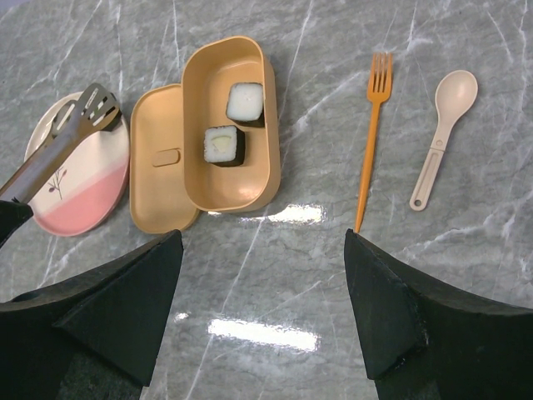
(1) Current distance from fingertips to the orange fork at pixel (370, 141)? Answer in metres. Leave out the unit.
Solution: 0.215
(2) Teleop check — nudging the hand 0.3m forward, would it still be short of the open lunch box at pixel (236, 187)?
Solution: No.
(3) Is the open lunch box at pixel (236, 187) to your left, gripper-wise?
Solution: Yes.
